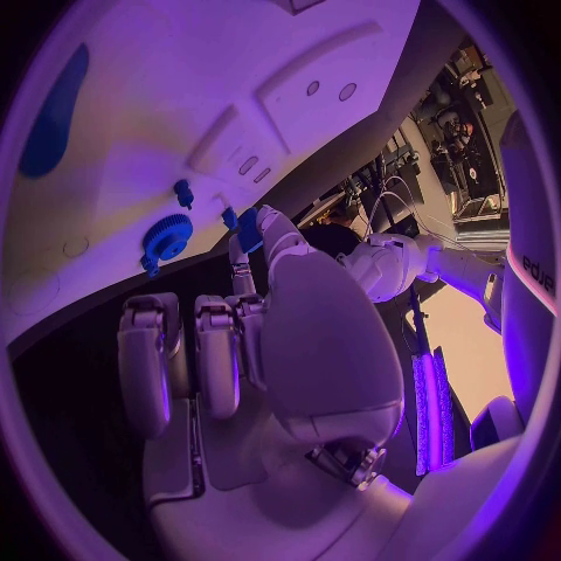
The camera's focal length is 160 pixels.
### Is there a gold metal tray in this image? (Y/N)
N

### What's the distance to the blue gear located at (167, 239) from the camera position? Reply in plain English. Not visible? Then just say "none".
Estimated at 14.8 centimeters.

